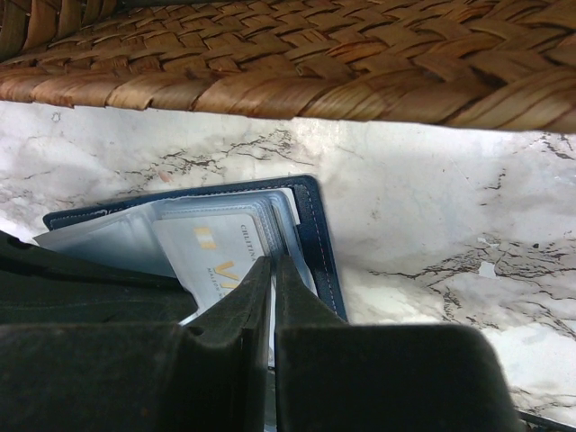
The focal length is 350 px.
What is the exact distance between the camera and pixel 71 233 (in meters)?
0.174

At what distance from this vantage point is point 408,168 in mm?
124

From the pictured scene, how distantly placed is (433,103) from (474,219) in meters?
0.095

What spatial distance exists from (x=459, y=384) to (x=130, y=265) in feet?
0.588

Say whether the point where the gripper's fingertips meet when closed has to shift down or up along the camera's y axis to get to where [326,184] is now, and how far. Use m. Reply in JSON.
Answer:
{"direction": "up", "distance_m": 0.033}

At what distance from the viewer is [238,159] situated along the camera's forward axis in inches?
5.80

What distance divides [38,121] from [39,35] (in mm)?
91

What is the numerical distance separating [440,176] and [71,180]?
18.7cm

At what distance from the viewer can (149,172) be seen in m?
0.169

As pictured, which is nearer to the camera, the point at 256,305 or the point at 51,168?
the point at 256,305

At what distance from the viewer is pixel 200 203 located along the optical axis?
0.509ft

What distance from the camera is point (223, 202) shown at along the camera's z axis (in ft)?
0.493

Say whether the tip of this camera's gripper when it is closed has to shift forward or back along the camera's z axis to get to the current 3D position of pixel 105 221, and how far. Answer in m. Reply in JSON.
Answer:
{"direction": "forward", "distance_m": 0.023}

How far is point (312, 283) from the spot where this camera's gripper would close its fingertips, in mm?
21

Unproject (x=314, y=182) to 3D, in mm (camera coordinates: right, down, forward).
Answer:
(9, -14, 140)

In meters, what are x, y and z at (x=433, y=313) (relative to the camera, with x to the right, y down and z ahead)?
(0.061, 0.041, 0.149)

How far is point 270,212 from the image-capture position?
14.4 cm

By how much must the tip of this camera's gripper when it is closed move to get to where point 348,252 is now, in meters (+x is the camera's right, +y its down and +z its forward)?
(0.031, -0.005, 0.001)

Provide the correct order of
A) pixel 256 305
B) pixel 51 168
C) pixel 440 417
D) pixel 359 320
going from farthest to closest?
pixel 51 168 > pixel 359 320 > pixel 256 305 > pixel 440 417

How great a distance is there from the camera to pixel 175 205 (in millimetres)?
161

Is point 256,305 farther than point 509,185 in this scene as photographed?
No

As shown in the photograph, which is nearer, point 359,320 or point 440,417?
point 440,417

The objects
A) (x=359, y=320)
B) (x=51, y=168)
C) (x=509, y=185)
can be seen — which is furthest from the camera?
(x=51, y=168)

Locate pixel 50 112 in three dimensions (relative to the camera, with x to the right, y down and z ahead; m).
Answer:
(-0.120, -0.052, 0.174)

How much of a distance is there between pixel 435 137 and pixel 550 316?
82 mm

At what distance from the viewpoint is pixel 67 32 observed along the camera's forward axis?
11.5cm
